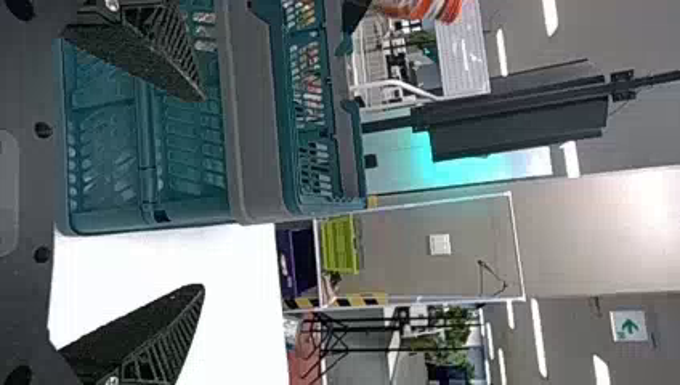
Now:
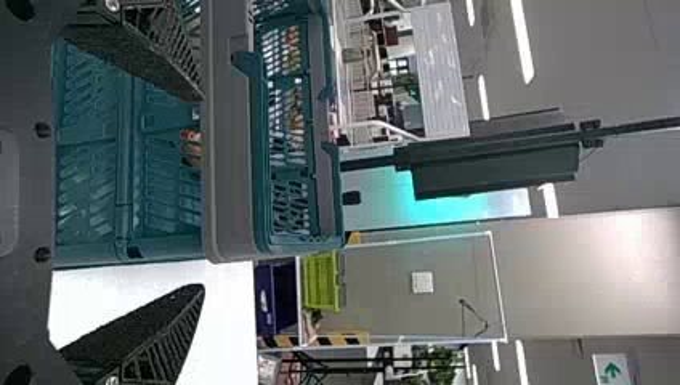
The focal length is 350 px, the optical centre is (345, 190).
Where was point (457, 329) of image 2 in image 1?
[475, 289]
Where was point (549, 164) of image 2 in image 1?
[575, 120]
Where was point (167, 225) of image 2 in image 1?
[192, 187]
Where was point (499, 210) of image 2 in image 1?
[519, 171]
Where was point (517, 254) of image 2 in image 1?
[536, 214]
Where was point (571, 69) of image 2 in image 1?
[600, 17]
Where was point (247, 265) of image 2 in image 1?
[269, 230]
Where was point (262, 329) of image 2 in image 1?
[283, 292]
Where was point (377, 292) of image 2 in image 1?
[395, 255]
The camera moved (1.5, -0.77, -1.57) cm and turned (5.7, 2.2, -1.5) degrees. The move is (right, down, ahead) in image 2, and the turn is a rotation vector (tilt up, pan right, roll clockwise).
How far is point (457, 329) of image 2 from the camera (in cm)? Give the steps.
Match in image 1: (475, 289)
Lens distortion: small
With the camera's turn undone = (475, 289) rotated by (-5.7, -2.2, 1.5) degrees = (461, 330)
Parallax in x = 461 − 457 = 4 px, too small to triangulate
Depth ≈ 210.1 cm
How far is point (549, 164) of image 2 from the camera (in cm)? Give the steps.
Match in image 1: (575, 120)
Lens distortion: small
With the camera's turn undone = (575, 120) rotated by (-5.7, -2.2, 1.5) degrees = (554, 162)
Parallax in x = 554 − 549 = 5 px, too small to triangulate
Depth ≈ 151.1 cm
